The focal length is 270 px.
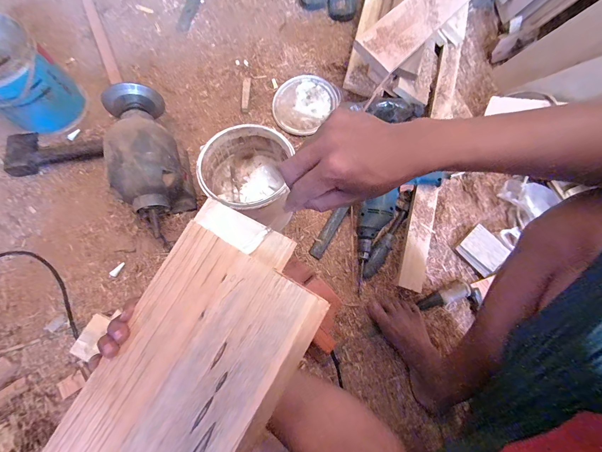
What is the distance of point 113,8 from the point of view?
88.6cm

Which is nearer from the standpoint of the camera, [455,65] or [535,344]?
[535,344]

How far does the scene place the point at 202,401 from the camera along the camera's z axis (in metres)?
0.247

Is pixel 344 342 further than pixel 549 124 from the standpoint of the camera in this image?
Yes

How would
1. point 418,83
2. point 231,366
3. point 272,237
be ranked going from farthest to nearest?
point 418,83
point 272,237
point 231,366

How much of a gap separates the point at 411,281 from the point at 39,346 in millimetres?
814

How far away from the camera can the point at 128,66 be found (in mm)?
818

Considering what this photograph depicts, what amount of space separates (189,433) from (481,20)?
128.1 cm

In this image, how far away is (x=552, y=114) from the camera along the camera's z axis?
0.839 feet

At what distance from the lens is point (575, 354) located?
28.4 centimetres

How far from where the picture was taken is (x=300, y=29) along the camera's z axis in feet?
2.873

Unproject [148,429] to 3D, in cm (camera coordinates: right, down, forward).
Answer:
(-14.4, 19.2, 26.0)

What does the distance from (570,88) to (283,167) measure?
883 millimetres

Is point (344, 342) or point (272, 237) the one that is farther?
point (344, 342)

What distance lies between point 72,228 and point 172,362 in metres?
0.595

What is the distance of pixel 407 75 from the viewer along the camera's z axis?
70.5 centimetres

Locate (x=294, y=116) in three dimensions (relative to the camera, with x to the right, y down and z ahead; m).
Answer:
(-0.017, -0.307, 0.770)

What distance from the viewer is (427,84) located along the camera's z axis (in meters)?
0.760

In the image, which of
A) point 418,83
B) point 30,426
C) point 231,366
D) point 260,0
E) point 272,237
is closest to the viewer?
point 231,366

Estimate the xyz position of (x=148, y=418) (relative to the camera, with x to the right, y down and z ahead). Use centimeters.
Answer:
(-14.7, 18.5, 26.5)

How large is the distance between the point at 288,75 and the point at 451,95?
18.29 inches

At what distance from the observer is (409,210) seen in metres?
0.665

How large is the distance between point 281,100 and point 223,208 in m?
0.553
